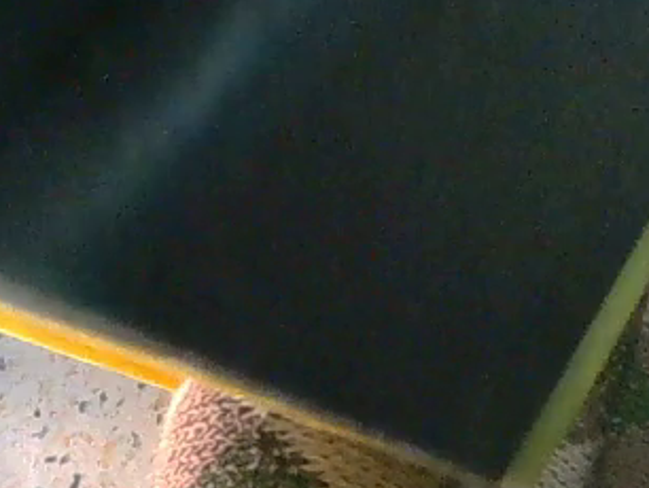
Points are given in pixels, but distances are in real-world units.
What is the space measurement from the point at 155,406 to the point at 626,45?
4.15 inches

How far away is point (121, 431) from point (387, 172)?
112 millimetres

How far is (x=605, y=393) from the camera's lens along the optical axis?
0.11 m

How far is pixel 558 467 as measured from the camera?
0.362ft

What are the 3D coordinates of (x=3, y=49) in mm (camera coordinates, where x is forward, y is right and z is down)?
(36, -14, -8)

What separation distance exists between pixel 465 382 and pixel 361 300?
12 millimetres

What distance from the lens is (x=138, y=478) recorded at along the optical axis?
0.14m

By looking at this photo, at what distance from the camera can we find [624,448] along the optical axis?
0.11 meters

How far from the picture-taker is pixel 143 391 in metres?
0.14

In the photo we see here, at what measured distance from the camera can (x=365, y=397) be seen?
0.148 feet

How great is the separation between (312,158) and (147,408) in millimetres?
112

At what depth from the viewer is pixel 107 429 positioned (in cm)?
14.3

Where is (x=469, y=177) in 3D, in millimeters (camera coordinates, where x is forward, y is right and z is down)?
(49, 8, -4)

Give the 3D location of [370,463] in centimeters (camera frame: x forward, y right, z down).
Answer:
(7.4, 0.4, 2.0)

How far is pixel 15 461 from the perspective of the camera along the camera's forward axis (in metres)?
0.15

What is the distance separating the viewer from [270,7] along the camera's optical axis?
39 mm

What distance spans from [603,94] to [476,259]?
0.02 meters
